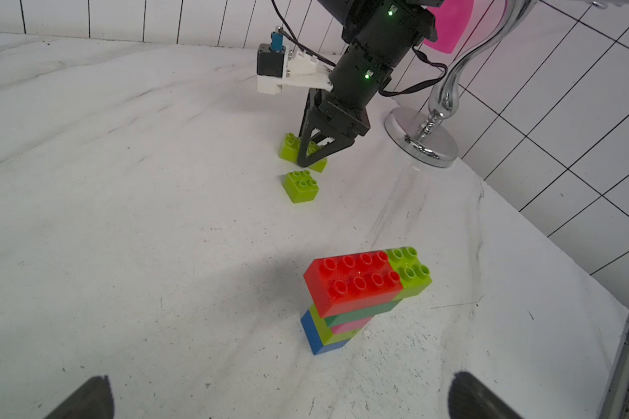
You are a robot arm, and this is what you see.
Q1. What is the remaining forward travel for the fingers to reach the green toy block @ column 300, row 186?
A1. approx. 290 mm

Q2. Distance of the red block @ column 353, row 281 from the gripper fingertips?
A2. approx. 144 mm

Q3. Quick one: fingertip distance to the lime rectangular brick @ column 413, row 271?
A3. approx. 192 mm

